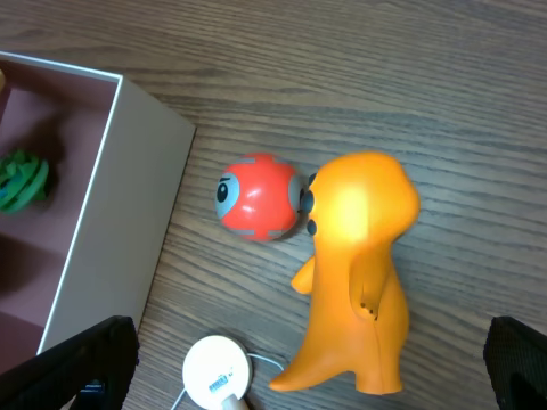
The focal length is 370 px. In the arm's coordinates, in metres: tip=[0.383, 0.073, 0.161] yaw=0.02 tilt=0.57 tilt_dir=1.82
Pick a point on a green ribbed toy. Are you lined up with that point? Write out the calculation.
Green ribbed toy: pixel (14, 183)
Spot straight below the gripper: (335, 291)
Gap right in the image ≈ -0.243 m
Gap up in the image ≈ 0.070 m
Image right, in the arm's axes = (cos(yaw), sin(yaw)) = (cos(0.02), sin(0.02)) = (1.000, 0.020)
Image up, in the arm's axes = (-sin(yaw), cos(yaw)) = (-0.020, 1.000)
Move = gap right × image right + gap up × image up = -0.243 × (1.000, 0.020) + 0.070 × (-0.020, 1.000) = (-0.244, 0.065) m
Target = tip + move = (0.383, 0.073) + (-0.244, 0.065) = (0.139, 0.138) m
Distance to move = √((-0.244)² + 0.065²) = 0.253 m
Lined up (within 0.02 m)? 0.253 ≥ 0.02, so no
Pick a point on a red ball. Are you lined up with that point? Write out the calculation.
Red ball: pixel (259, 186)
Spot straight below the gripper: (335, 291)
Gap right in the image ≈ -0.047 m
Gap up in the image ≈ 0.061 m
Image right, in the arm's axes = (cos(yaw), sin(yaw)) = (cos(0.02), sin(0.02)) = (1.000, 0.020)
Image up, in the arm's axes = (-sin(yaw), cos(yaw)) = (-0.020, 1.000)
Move = gap right × image right + gap up × image up = -0.047 × (1.000, 0.020) + 0.061 × (-0.020, 1.000) = (-0.048, 0.060) m
Target = tip + move = (0.383, 0.073) + (-0.048, 0.060) = (0.335, 0.133) m
Distance to move = √((-0.048)² + 0.060²) = 0.077 m
Lined up (within 0.02 m)? 0.077 ≥ 0.02, so no
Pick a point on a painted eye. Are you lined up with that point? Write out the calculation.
Painted eye: pixel (229, 186)
Spot straight below the gripper: (335, 291)
Gap right in the image ≈ -0.065 m
Gap up in the image ≈ 0.061 m
Image right, in the arm's axes = (cos(yaw), sin(yaw)) = (cos(0.02), sin(0.02)) = (1.000, 0.020)
Image up, in the arm's axes = (-sin(yaw), cos(yaw)) = (-0.020, 1.000)
Move = gap right × image right + gap up × image up = -0.065 × (1.000, 0.020) + 0.061 × (-0.020, 1.000) = (-0.066, 0.060) m
Target = tip + move = (0.383, 0.073) + (-0.066, 0.060) = (0.317, 0.133) m
Distance to move = √((-0.066)² + 0.060²) = 0.089 m
Lined up (within 0.02 m)? 0.089 ≥ 0.02, so no
